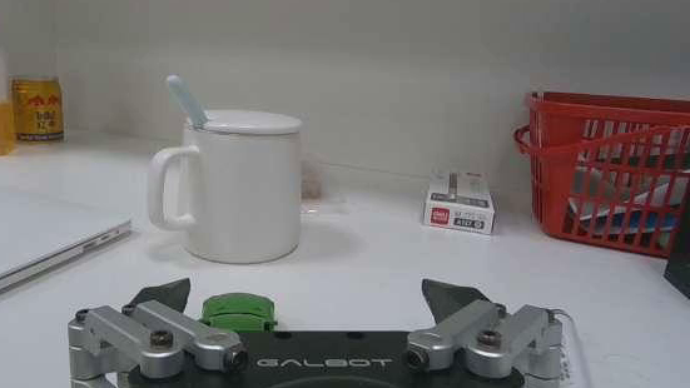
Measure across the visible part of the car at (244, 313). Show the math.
True size: about 3.7 cm
Opposite edges: (200, 313), (274, 313)
Size in the image = 274 - 200 = 74 px
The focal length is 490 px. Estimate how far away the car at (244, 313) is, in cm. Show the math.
Depth = focal length * true size / size in the image = 490 * 3.7 / 74 = 24.5 cm
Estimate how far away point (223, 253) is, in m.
0.34
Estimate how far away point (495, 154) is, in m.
0.57
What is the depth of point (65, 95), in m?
0.82
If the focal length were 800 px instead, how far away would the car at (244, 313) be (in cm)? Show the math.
Depth = focal length * true size / size in the image = 800 * 3.7 / 74 = 40.0 cm
